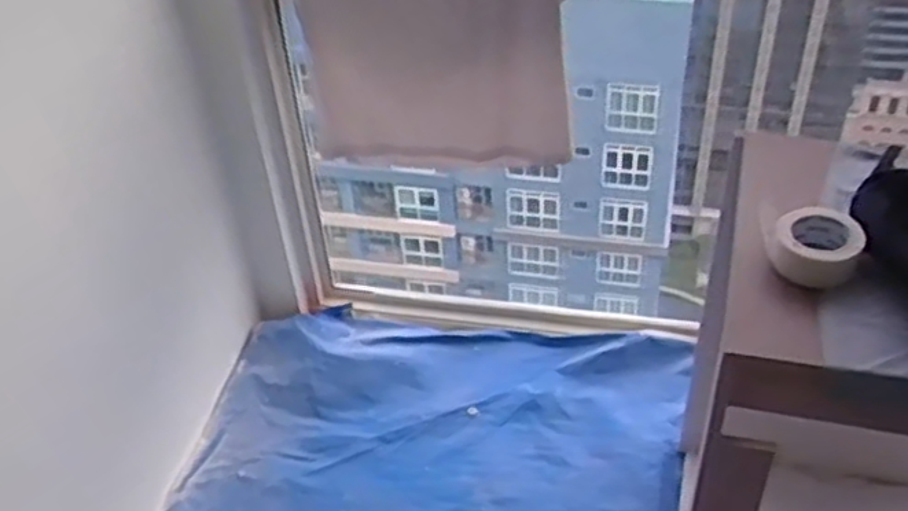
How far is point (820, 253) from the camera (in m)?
1.199
